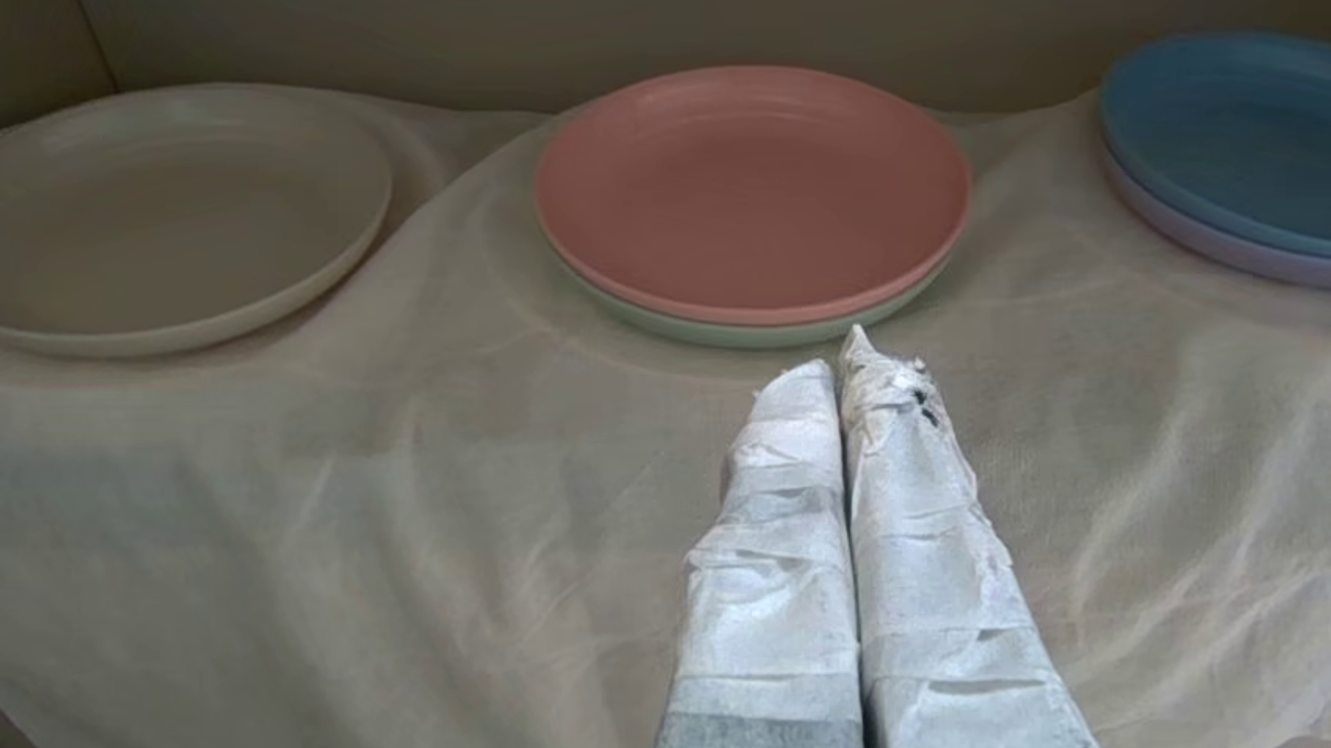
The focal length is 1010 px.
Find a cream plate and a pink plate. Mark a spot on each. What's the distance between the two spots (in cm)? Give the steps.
Cream plate: at (149, 213), depth ≈ 47.3 cm
Pink plate: at (753, 187), depth ≈ 48.7 cm
Gap across the image ≈ 28.8 cm
Depth gap = 48.7 − 47.3 = 1.4 cm
Straight-line distance = √(gap across the image² + depth gap²) = √(28.8² + 1.4²) = 28.8 cm
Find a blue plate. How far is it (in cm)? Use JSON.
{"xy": [1316, 140], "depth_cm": 52.1}
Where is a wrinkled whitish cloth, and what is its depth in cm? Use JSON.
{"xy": [407, 532], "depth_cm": 40.8}
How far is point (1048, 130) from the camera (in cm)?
51.3
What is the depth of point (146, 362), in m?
0.397
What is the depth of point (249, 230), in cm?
46.1
